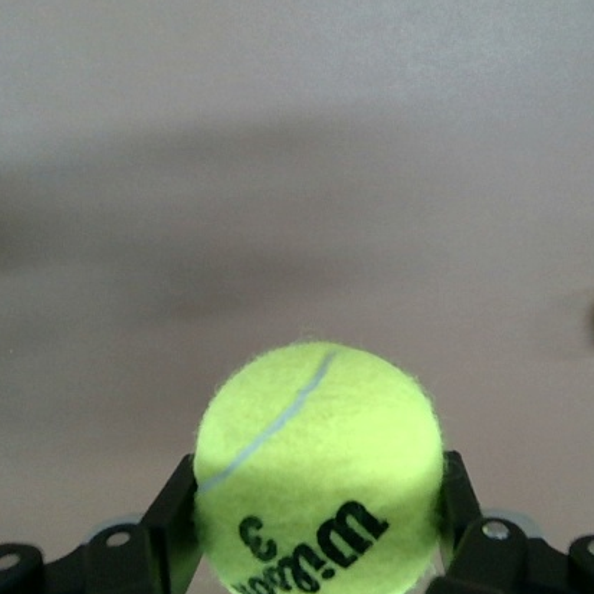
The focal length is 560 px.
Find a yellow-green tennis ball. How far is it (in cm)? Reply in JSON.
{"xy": [321, 450], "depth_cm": 11.4}
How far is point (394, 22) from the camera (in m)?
0.41
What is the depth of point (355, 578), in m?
0.11
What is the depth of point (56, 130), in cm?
43.1
